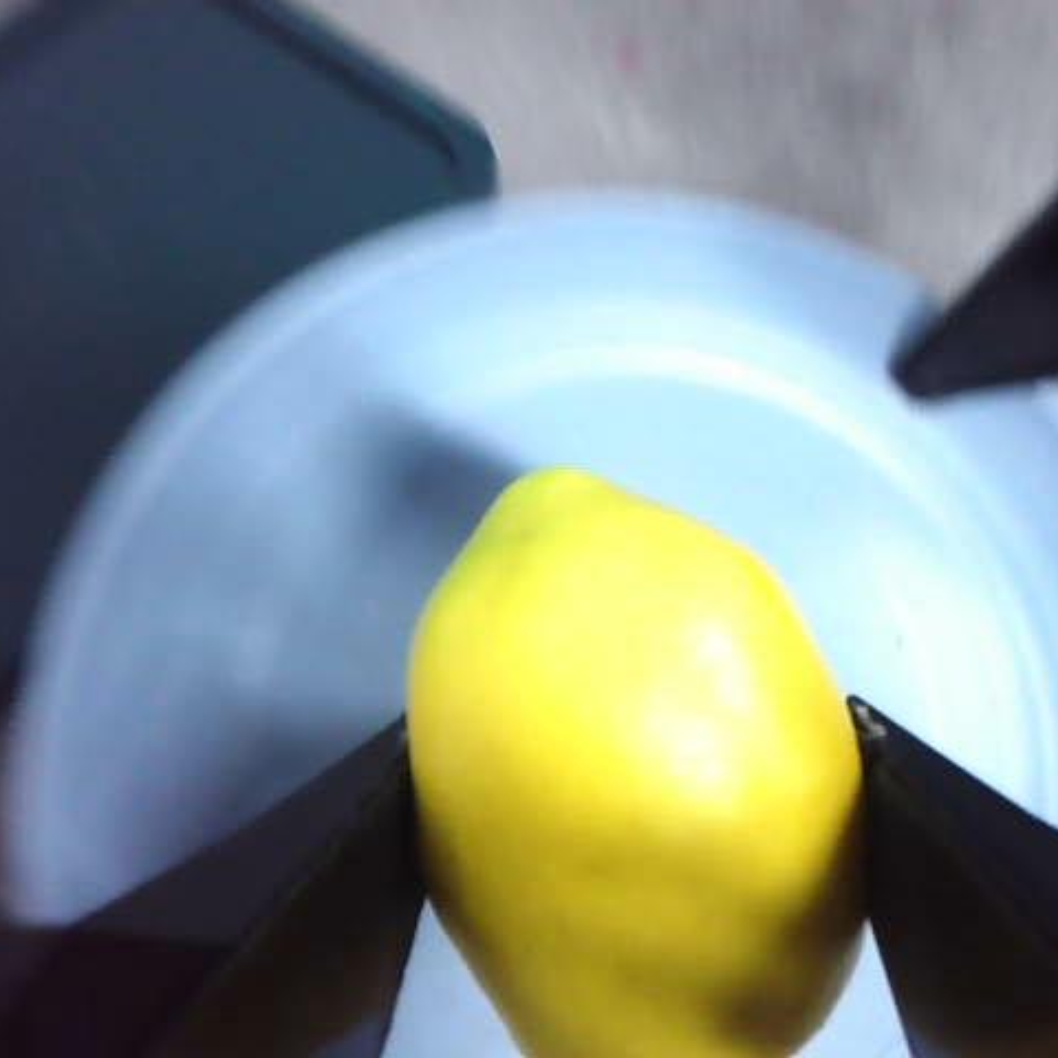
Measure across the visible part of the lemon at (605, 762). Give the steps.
Real size ≈ 4.9 cm
Edge pixels: (411, 762), (860, 762)
Size in the image = 860 - 411 = 449 px
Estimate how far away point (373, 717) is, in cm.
25.9
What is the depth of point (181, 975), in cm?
6.8
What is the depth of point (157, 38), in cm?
33.0
